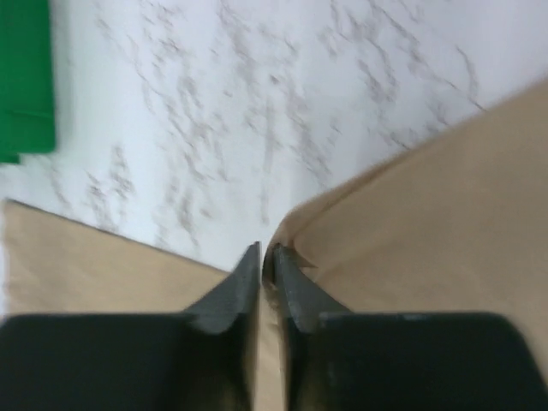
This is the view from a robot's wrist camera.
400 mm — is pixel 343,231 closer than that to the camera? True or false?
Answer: true
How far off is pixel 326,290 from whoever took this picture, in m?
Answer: 0.210 m
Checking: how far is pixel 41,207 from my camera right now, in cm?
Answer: 36.2 cm
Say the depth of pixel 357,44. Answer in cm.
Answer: 19.2 cm
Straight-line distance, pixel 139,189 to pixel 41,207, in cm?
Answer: 15.8 cm
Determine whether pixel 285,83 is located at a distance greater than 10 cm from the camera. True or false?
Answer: true
